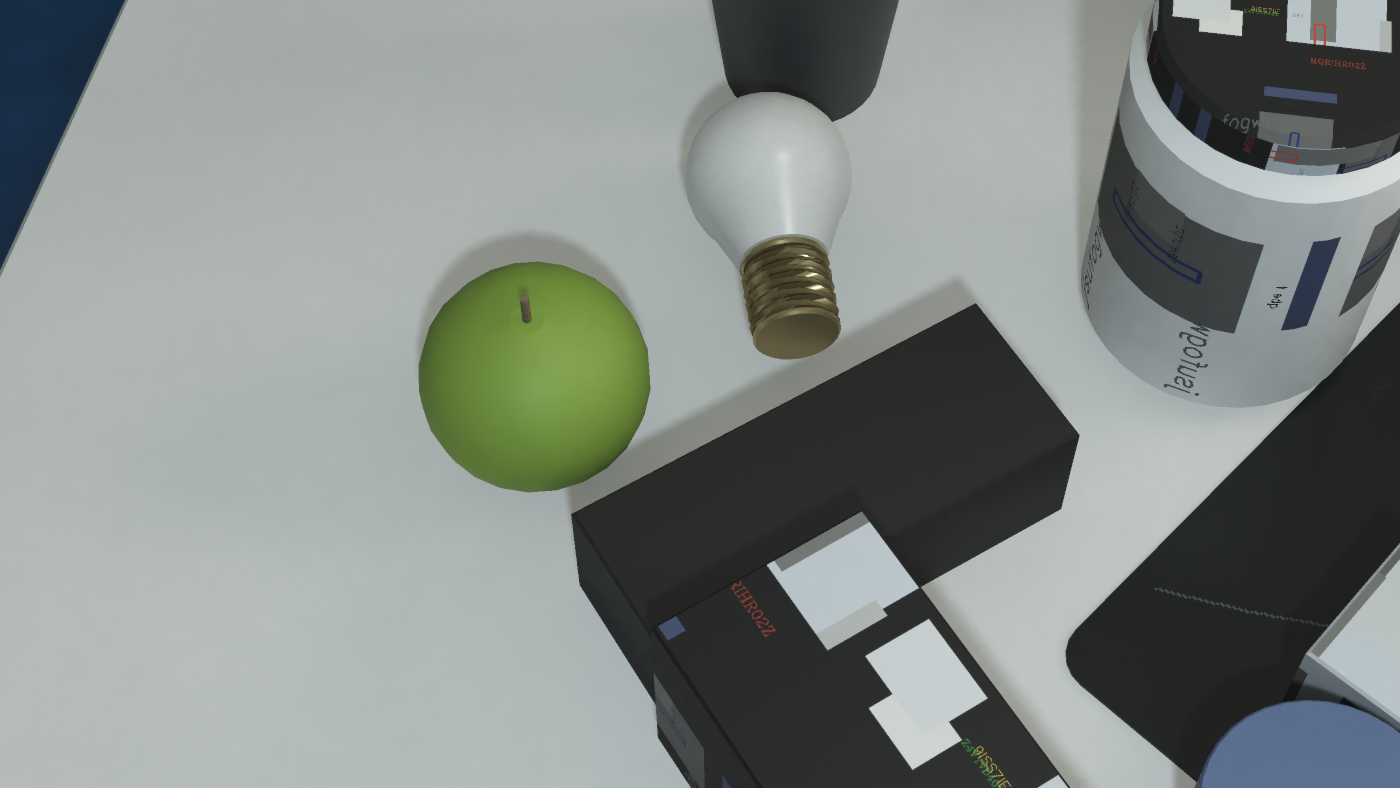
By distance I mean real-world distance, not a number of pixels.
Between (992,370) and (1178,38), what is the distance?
0.338ft

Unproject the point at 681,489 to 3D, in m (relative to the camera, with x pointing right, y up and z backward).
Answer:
(-0.005, -0.025, -0.621)

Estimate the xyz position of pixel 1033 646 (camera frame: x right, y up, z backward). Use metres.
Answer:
(0.090, -0.068, -0.644)

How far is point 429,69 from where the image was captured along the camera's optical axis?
0.748 m

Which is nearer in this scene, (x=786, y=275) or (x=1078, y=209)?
(x=786, y=275)

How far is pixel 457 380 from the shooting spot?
0.630 m

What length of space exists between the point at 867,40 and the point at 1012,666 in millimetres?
191

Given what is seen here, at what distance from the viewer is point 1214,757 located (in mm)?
586

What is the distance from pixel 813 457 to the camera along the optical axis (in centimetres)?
62.5

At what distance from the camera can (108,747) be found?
24.86 inches

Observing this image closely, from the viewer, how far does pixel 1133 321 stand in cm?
66.2

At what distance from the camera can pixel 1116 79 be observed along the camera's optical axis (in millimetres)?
743

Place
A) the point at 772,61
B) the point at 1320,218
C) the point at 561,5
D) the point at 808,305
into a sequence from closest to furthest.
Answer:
the point at 1320,218 < the point at 808,305 < the point at 772,61 < the point at 561,5

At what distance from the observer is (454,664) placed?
2.109ft

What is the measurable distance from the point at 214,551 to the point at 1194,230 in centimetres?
28.0

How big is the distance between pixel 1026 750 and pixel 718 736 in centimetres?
7.2

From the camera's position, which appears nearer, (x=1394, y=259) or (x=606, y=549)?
(x=606, y=549)

